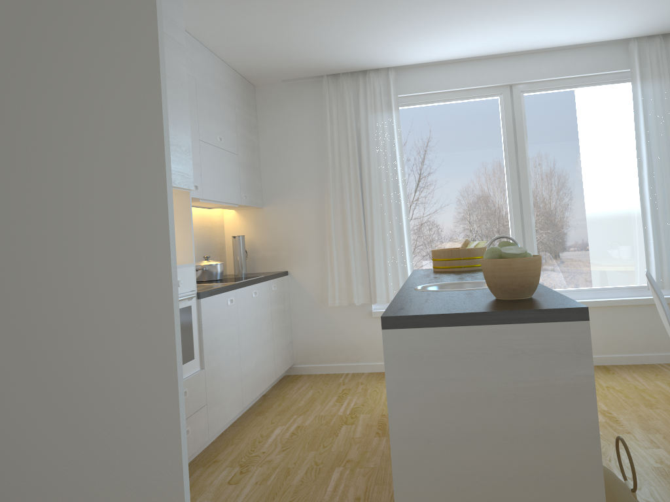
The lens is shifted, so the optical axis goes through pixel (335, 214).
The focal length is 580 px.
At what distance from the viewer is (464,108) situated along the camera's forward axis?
5.21 m

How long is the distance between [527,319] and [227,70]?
368 cm

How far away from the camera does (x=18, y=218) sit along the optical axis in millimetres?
994

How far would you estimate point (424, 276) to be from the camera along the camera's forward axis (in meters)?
3.39

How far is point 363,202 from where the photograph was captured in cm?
521

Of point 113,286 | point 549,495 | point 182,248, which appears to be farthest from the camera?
point 182,248

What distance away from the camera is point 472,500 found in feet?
5.60

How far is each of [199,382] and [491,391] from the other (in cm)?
203

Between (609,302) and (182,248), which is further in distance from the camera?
(609,302)

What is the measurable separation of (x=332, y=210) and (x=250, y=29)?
1.83m

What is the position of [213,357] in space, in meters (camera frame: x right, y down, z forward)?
(-0.73, 0.86, 3.50)

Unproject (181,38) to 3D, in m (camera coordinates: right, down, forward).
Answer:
(-0.90, -1.03, 3.40)

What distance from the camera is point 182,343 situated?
10.3 feet

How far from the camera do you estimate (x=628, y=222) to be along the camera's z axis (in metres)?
4.94

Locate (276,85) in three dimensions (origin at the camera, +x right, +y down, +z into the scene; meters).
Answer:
(-0.55, -1.21, 5.43)

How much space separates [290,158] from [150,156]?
445 cm

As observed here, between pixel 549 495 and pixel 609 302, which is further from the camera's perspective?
pixel 609 302

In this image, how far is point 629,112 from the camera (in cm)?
496

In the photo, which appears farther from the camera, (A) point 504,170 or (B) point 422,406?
(A) point 504,170

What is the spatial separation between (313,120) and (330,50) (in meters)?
0.89

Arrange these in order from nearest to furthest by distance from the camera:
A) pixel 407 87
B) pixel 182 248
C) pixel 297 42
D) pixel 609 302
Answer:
1. pixel 182 248
2. pixel 297 42
3. pixel 609 302
4. pixel 407 87

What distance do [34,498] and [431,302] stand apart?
54.5 inches

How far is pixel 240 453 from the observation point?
3365 millimetres
